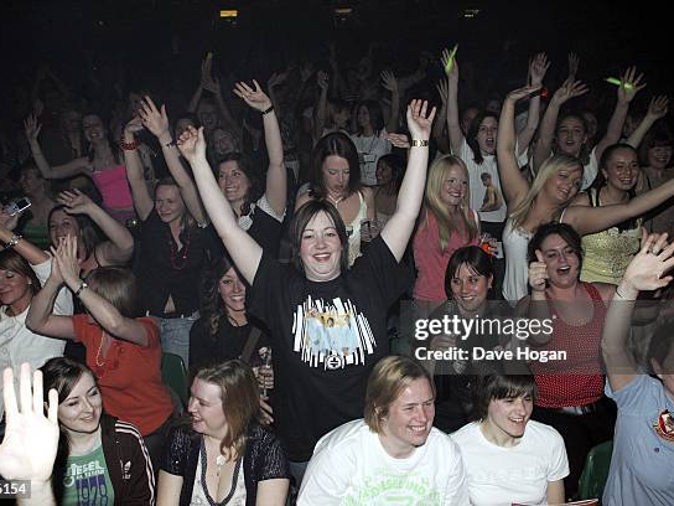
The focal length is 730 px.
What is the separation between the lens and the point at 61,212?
3809 millimetres

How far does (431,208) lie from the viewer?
12.3 feet

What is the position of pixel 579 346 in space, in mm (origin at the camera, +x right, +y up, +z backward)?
(986, -381, -2979)

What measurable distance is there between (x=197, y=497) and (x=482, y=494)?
39.6 inches

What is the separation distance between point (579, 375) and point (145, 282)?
2.17 metres

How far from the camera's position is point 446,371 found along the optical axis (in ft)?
10.7

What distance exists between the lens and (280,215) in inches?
151

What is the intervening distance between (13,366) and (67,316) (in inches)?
13.0

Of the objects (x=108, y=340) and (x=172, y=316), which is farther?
(x=172, y=316)

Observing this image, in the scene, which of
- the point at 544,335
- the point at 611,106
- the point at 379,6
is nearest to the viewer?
the point at 544,335

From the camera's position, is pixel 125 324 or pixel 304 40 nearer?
pixel 125 324

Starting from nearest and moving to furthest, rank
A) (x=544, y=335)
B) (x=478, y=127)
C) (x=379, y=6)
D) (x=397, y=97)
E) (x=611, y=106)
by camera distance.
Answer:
(x=544, y=335), (x=478, y=127), (x=397, y=97), (x=611, y=106), (x=379, y=6)

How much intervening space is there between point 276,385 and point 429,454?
64 cm

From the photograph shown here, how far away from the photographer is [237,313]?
10.7ft

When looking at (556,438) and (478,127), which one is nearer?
(556,438)

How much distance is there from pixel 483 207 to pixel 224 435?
254 cm

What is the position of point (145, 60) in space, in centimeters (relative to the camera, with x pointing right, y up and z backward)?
(-225, 227, -859)

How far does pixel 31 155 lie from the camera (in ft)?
17.9

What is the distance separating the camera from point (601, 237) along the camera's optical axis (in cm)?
367

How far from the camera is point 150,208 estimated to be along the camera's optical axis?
159 inches

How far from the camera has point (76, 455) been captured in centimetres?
252

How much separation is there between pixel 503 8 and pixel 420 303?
650 cm

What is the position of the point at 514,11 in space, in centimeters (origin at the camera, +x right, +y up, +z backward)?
(218, 295, -896)
